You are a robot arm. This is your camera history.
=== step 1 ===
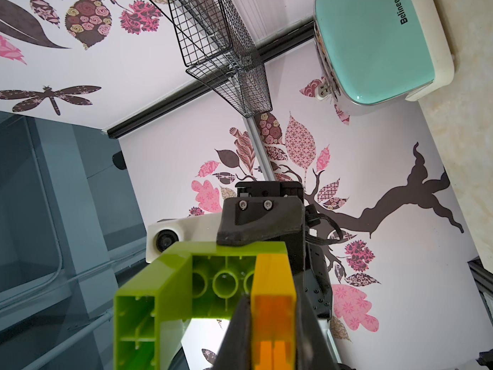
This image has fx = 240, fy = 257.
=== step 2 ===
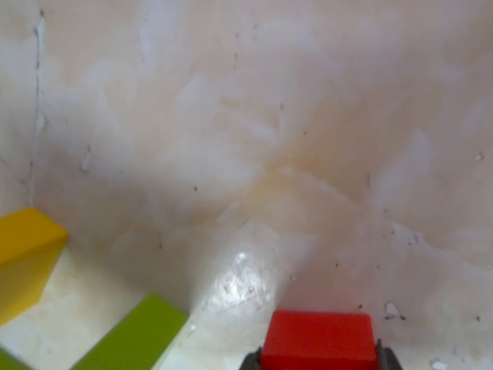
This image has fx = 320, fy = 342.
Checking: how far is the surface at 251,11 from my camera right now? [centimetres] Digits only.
9.2
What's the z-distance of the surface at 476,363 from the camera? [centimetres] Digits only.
9.0
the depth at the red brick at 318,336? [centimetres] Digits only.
9.0
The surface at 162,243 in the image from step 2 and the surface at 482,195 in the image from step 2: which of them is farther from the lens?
surface at 162,243 in the image from step 2
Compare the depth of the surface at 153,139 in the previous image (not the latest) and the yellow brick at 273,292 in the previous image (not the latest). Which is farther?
surface at 153,139 in the previous image (not the latest)
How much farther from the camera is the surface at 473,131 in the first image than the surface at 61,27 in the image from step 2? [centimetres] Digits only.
28.2
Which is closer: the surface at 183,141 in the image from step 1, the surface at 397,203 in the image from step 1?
surface at 397,203 in the image from step 1
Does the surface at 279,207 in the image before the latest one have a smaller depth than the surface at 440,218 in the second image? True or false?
false
